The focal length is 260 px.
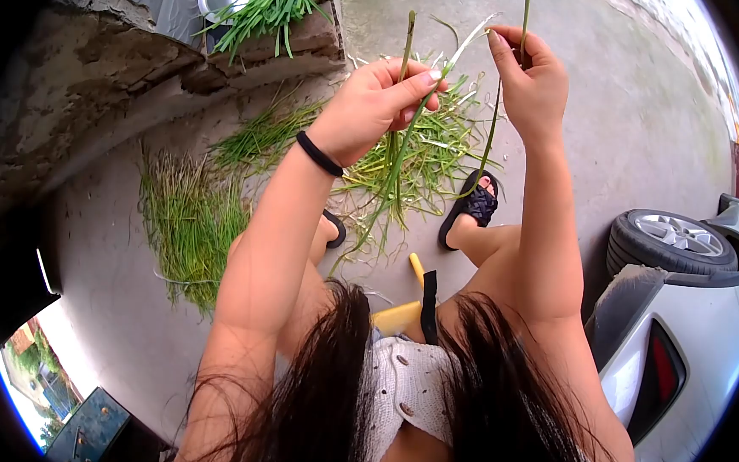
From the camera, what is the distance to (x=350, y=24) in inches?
22.91

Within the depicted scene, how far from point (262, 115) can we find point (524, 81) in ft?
2.298

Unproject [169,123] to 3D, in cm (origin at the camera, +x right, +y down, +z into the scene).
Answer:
(-72.8, -38.0, 67.6)

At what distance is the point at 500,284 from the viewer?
0.987ft

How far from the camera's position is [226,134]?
693mm

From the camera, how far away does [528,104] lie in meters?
0.168

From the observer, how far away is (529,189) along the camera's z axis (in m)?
0.219

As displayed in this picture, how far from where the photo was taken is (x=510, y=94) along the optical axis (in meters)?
0.176

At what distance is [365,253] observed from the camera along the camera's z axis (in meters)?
0.784

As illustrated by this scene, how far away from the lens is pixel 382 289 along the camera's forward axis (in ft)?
2.653

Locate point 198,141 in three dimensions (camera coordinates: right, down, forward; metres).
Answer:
(-0.577, -0.297, 0.704)

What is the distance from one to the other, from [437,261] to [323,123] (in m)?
0.670

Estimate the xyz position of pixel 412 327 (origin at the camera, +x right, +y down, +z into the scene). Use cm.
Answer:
(9.3, 21.0, 53.6)

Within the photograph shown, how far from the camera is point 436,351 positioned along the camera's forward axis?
0.342 meters

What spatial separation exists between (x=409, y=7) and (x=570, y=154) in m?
0.706
